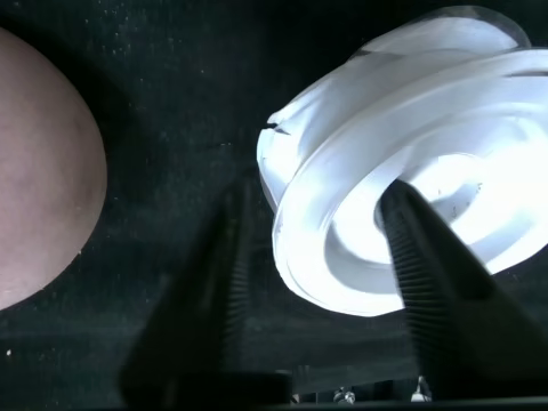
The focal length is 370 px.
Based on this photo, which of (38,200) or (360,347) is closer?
(38,200)

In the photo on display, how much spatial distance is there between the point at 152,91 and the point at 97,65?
15 mm

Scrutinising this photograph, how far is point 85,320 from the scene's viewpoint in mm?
177

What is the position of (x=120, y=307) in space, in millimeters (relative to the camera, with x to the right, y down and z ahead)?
(-71, 48, 173)

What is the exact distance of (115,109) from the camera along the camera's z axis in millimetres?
105

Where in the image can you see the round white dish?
(464, 182)

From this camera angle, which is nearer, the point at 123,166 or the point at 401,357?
the point at 123,166

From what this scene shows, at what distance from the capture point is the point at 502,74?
0.250ft

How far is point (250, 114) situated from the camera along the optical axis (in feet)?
0.368

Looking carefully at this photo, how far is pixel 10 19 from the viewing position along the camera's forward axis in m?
0.085

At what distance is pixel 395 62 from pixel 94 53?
7.7 centimetres

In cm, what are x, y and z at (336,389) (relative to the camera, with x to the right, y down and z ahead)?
(5.5, 16.2, 32.3)

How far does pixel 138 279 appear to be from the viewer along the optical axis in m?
0.161

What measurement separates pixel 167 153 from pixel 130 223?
0.036 m

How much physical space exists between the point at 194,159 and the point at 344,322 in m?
0.149

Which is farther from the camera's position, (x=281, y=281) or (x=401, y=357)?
(x=401, y=357)

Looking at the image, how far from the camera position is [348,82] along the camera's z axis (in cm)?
9.8

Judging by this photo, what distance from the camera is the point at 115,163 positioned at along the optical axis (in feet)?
0.387
